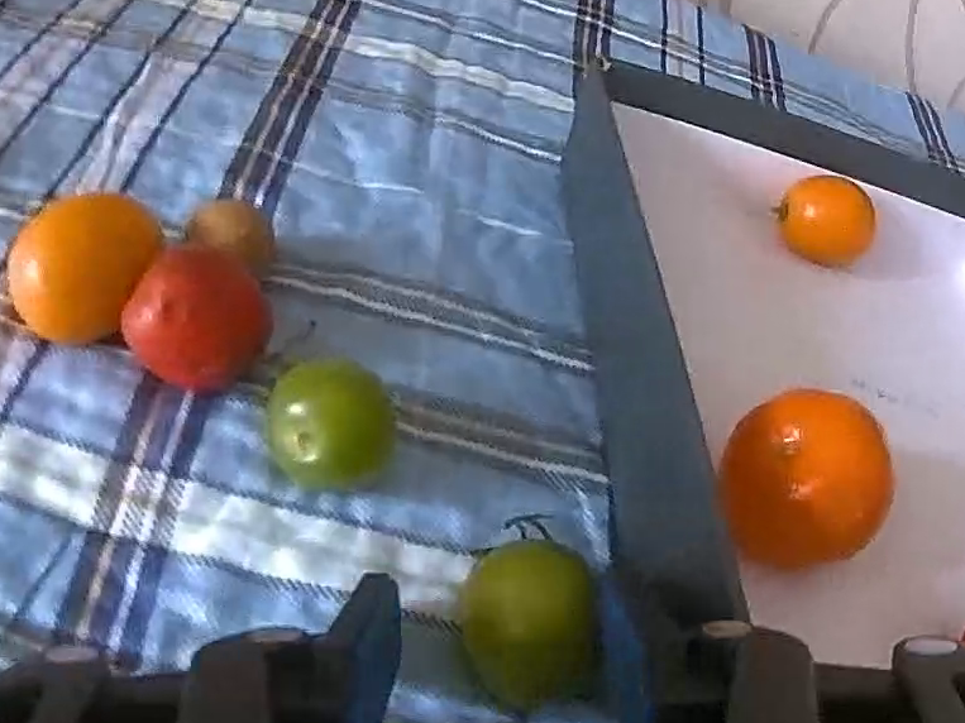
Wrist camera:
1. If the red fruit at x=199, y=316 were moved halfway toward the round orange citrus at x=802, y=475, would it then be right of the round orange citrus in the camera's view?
no
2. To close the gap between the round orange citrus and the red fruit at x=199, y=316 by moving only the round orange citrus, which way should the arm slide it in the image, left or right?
left
